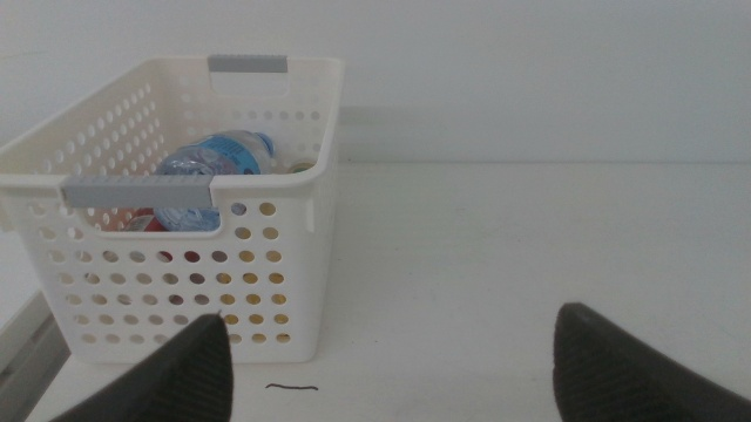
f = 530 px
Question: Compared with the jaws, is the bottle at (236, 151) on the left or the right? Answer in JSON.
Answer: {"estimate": "left"}

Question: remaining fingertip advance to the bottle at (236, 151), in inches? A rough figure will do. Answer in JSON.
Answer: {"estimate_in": 11}

